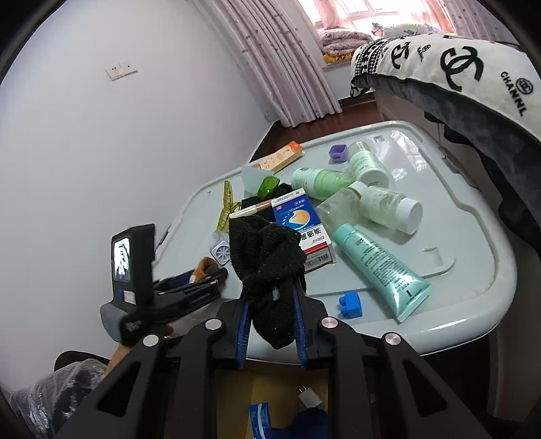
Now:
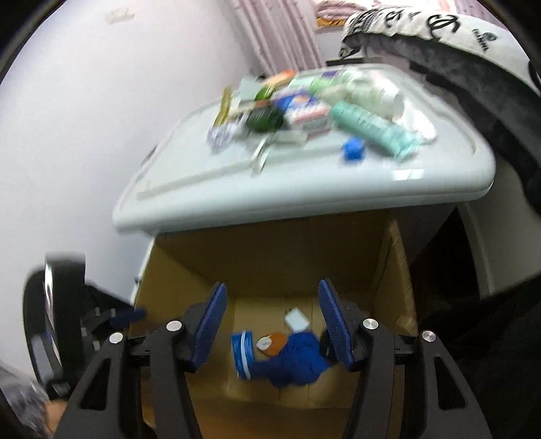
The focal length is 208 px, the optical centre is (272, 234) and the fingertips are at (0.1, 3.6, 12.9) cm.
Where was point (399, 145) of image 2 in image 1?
[403, 301]
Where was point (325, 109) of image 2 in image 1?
[327, 235]
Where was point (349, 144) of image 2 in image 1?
[346, 302]
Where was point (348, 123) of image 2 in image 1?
[351, 258]
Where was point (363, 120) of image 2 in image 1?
[368, 258]
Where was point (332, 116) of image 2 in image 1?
[335, 242]
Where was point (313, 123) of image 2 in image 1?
[314, 256]
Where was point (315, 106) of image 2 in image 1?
[316, 231]
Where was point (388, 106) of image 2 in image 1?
[400, 225]
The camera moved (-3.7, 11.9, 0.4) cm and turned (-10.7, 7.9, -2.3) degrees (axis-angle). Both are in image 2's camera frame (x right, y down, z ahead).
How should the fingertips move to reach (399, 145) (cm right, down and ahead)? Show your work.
Match in image 1: (403, 301)
Lens distortion: too large to triangulate
Depth by eye ≈ 16.3 cm
Right of the camera ≈ 12.4 cm
Down from the camera ≈ -8.7 cm
From the fingertips = (right, down, depth) - fingertips = (12.4, -8.7, 16.3) - (0.1, 3.6, 12.9) = (12.3, -12.3, 3.4) cm
Between the fingers? no
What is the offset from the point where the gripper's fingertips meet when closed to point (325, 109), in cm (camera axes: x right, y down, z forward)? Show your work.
Match in image 1: (327, 235)
Lens distortion: too large to triangulate
Depth by eye ≈ 21.5 cm
Right of the camera ≈ 6.4 cm
Down from the camera ≈ -15.2 cm
From the fingertips = (right, down, depth) - fingertips = (6.4, -15.2, 21.5) - (0.1, 3.6, 12.9) = (6.3, -18.8, 8.6) cm
Between the fingers? no
